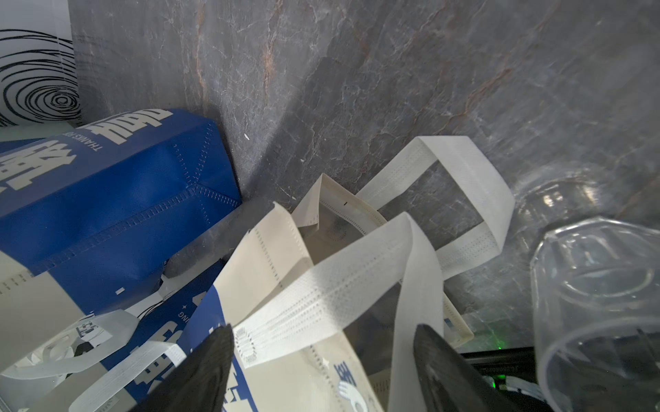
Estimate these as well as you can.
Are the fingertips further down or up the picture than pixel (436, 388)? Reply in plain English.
In the picture, the fingertips appear further up.
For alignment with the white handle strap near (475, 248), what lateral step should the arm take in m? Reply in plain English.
Estimate: 0.125 m to the right.
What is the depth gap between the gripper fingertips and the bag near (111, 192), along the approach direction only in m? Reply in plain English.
Close to 0.124 m.
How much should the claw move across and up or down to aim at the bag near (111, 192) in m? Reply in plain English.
That's 0.191 m to the left and 0.005 m up.
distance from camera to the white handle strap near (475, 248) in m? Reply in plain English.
That's 0.192 m.
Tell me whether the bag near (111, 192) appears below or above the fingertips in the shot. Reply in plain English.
In the shot, the bag near (111, 192) is above the fingertips.
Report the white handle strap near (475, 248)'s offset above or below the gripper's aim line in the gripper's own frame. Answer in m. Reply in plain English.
The up/down offset of the white handle strap near (475, 248) from the tool axis, in gripper coordinates, is 0.028 m down.
